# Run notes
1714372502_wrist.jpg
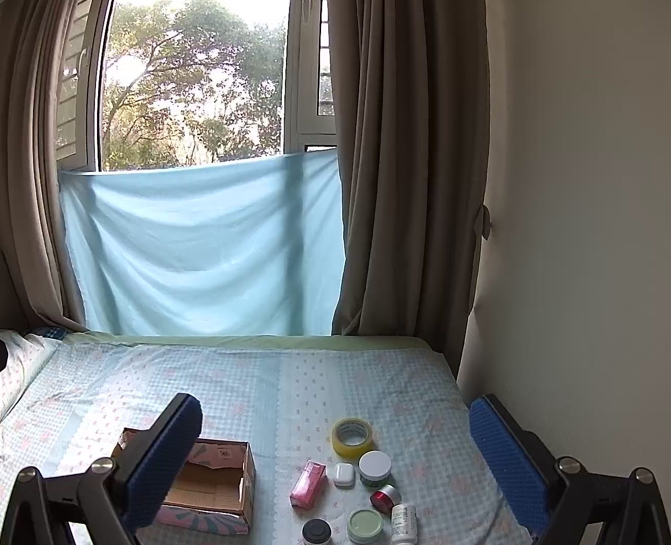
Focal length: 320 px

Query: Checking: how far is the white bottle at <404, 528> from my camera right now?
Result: 42.8 cm.
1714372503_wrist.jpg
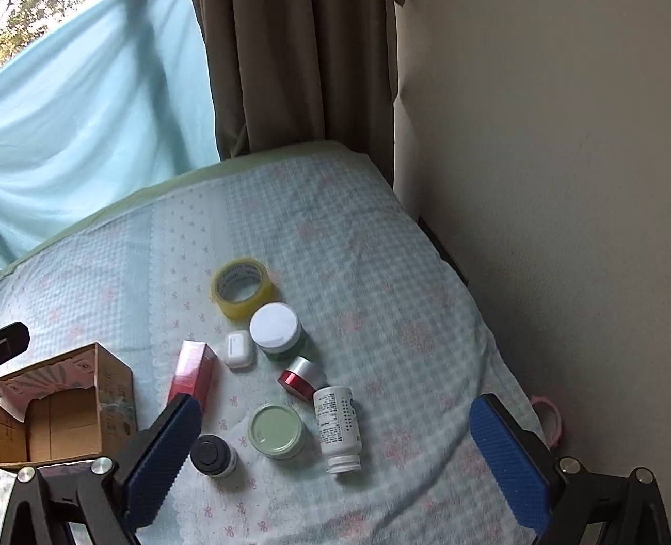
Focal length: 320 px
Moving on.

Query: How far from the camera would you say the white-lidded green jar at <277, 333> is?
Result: 41.1 cm.
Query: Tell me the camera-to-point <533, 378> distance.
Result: 52.8 cm.
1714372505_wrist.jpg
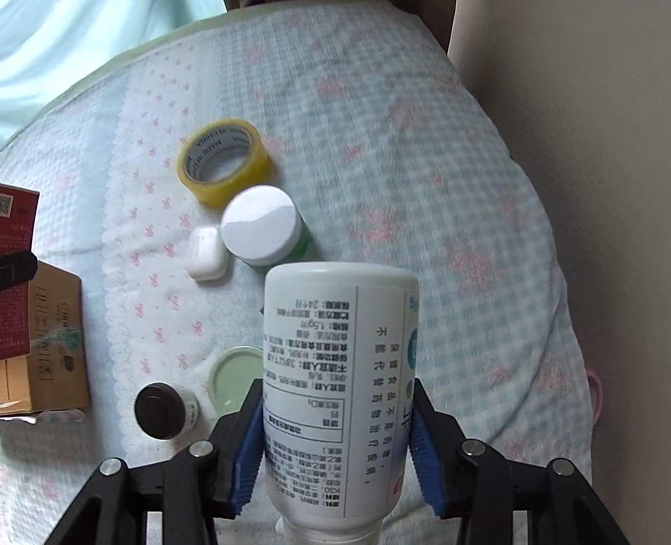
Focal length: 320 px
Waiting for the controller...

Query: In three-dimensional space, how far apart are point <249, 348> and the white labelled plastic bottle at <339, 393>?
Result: 18.7 cm.
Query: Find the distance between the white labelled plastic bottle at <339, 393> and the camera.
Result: 7.8 cm.
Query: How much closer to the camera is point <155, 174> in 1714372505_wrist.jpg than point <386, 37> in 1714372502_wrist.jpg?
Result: 40.2 cm.
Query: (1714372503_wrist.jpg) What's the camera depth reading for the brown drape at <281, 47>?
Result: 61.4 cm.
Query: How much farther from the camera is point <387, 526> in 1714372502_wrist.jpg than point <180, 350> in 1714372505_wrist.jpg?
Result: 18.0 cm.
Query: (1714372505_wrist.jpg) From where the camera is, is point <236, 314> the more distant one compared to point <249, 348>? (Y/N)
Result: Y.
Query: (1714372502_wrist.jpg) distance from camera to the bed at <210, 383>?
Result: 85.8 cm.
